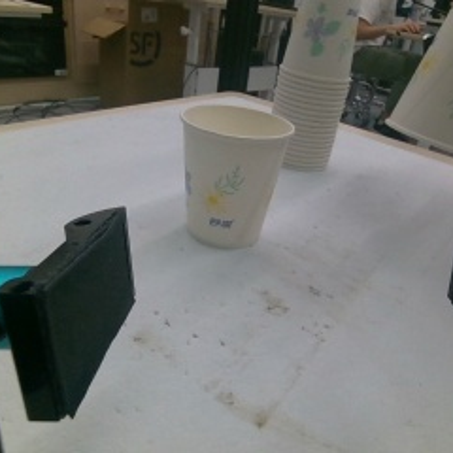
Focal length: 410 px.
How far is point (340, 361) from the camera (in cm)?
20.5
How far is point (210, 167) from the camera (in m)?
0.243
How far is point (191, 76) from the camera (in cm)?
221.9
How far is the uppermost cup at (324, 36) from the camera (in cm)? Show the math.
Actual size ~ 5.6 cm
Opposite edges: (293, 32), (353, 40)
Size in the image = sqrt((353 - 293)**2 + (40 - 32)**2) = 61 px
Depth = focal length * actual size / size in the image = 410 * 5.6 / 61 = 37.6 cm
